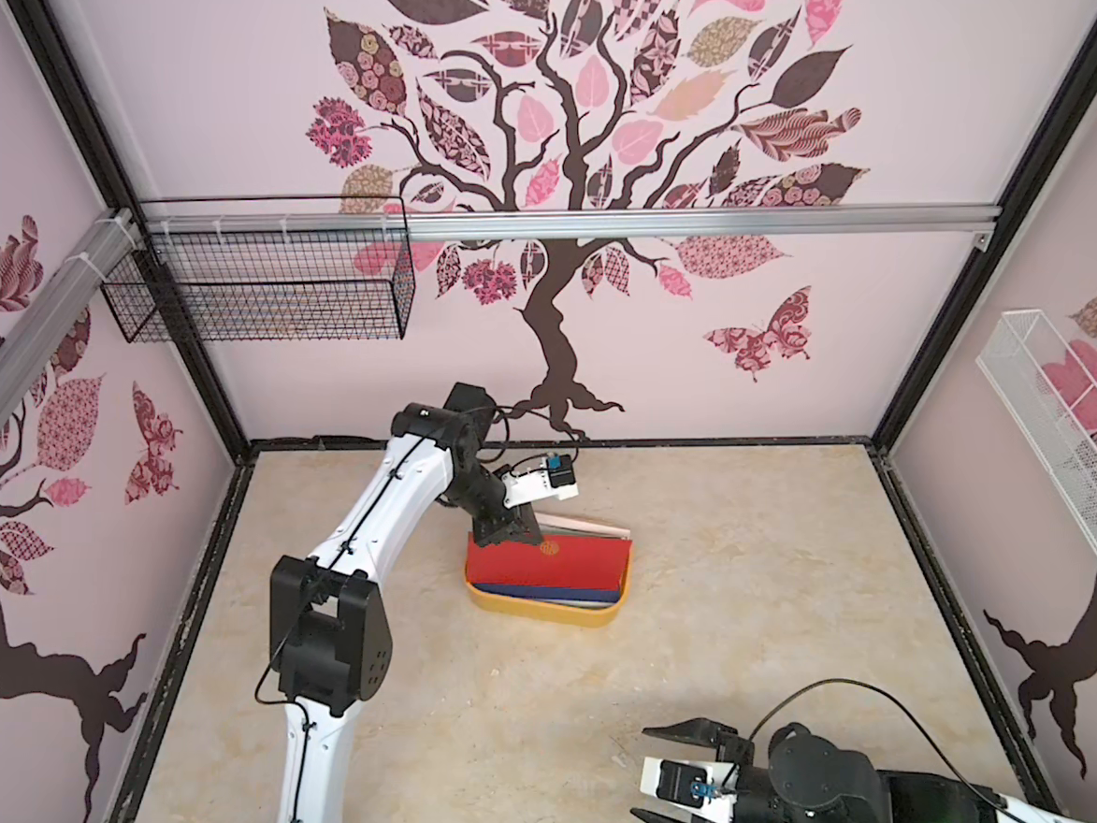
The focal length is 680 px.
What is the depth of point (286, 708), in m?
0.607
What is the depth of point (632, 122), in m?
0.873
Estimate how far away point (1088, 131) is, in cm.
82.6
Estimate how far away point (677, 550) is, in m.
1.090
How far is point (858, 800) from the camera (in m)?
0.488
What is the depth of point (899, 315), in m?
1.092
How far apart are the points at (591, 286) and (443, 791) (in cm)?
76.2
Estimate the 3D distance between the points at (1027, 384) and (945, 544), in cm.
30.8
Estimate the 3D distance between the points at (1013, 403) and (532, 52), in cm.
75.9
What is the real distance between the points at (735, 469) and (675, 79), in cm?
61.9
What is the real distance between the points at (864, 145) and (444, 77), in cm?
55.1
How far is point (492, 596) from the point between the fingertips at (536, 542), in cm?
11.7
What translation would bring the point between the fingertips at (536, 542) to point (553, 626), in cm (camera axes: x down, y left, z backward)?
12.6, -2.6, -8.2
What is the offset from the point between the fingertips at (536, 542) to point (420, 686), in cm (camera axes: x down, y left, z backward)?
20.4, 16.2, -3.9
